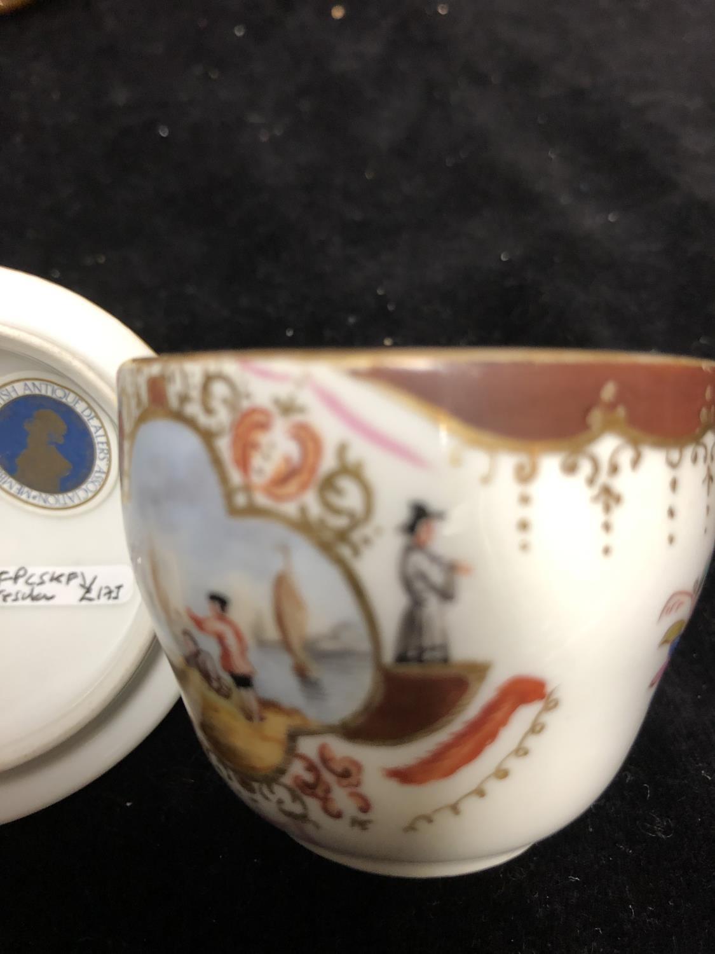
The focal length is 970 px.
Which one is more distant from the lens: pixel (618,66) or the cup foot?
Pixel (618,66).
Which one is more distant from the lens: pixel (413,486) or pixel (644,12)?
Pixel (644,12).
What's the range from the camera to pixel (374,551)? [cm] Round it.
9 cm.
